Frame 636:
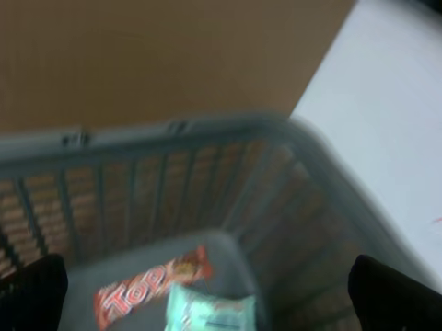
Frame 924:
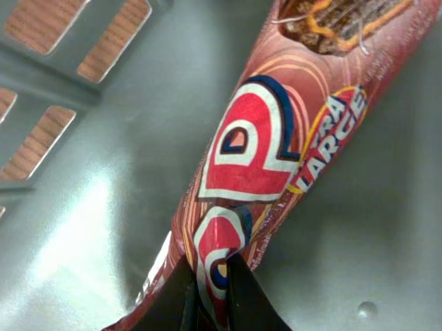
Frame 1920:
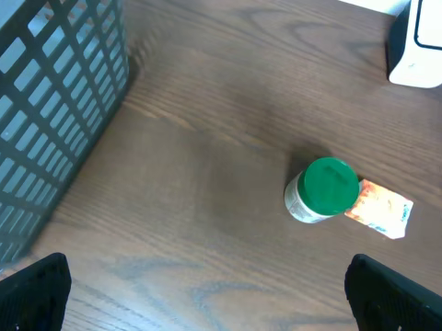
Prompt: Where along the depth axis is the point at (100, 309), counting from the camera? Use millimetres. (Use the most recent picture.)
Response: approx. 357 millimetres

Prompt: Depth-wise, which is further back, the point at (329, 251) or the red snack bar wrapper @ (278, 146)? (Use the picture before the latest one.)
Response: the point at (329, 251)

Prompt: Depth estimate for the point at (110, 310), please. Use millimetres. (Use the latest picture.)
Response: approx. 358 millimetres

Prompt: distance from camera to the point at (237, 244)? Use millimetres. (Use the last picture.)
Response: approx. 400 millimetres

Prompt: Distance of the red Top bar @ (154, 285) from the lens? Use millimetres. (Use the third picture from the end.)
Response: approx. 428 millimetres

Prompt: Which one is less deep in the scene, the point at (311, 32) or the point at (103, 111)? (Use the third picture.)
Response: the point at (103, 111)

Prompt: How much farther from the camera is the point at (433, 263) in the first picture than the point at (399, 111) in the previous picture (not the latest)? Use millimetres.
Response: 405 millimetres

